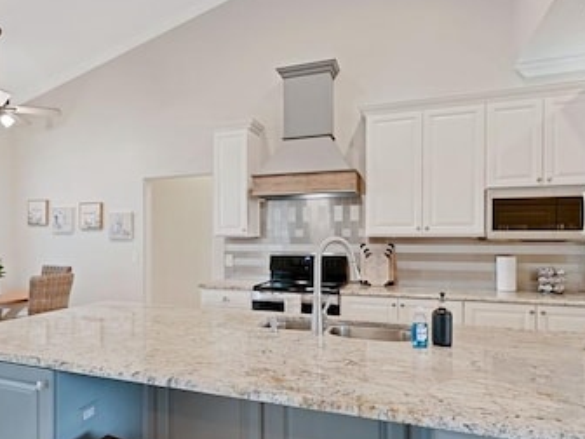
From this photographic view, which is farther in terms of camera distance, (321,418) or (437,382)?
(321,418)

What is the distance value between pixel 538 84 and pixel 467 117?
0.63 meters

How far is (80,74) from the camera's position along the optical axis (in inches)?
213

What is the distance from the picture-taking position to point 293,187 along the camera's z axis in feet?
14.0

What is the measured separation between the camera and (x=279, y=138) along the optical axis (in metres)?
4.81

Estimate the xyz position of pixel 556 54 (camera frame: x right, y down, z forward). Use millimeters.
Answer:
(1888, -1203, 4040)

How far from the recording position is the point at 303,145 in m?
4.37

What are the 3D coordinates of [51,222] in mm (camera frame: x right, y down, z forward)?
(-3026, 28, 5437)

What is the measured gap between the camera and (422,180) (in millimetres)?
4135

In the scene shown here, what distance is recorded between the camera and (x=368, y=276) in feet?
14.3

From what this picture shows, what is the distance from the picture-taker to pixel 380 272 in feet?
14.2

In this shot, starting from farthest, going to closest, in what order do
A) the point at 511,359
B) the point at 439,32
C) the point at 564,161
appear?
1. the point at 439,32
2. the point at 564,161
3. the point at 511,359

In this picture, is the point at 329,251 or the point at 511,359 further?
the point at 329,251

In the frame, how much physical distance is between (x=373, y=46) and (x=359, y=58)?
0.15 metres

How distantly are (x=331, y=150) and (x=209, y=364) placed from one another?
3066 mm

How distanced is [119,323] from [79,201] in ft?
12.5

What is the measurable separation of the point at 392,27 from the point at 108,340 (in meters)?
3.98

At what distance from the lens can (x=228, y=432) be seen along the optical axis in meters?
1.93

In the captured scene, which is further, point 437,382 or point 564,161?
point 564,161

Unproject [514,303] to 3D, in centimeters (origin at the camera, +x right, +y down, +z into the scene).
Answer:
(150, 61, 365)

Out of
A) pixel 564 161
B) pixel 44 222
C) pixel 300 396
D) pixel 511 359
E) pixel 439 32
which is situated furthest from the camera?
pixel 44 222

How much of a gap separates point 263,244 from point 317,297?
2788 millimetres

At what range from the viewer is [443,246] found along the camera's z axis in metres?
4.41
